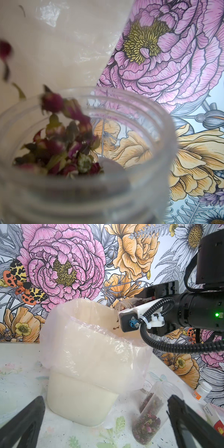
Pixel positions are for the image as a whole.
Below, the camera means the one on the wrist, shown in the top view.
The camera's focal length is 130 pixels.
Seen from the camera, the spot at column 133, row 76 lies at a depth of 36 centimetres.
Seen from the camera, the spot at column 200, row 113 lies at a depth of 38 centimetres.
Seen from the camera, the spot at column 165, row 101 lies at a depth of 38 centimetres.
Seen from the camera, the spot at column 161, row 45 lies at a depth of 34 centimetres.
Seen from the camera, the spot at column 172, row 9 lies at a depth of 31 centimetres.
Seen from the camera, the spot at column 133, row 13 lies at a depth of 32 centimetres.
